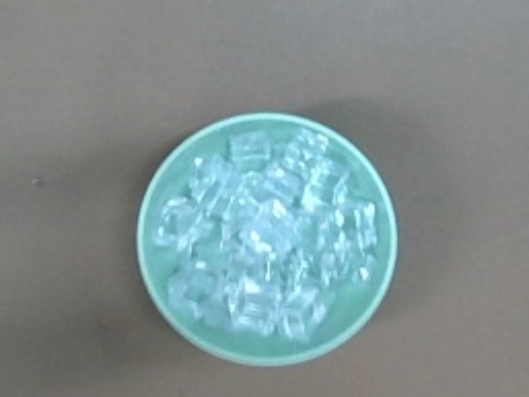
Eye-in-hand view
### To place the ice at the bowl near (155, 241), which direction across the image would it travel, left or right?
Left.

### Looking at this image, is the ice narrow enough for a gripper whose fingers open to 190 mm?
Yep.

